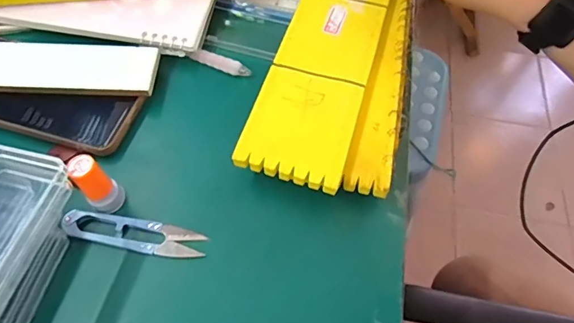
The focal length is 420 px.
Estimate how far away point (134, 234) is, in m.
0.302
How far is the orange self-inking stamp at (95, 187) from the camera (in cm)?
30.0
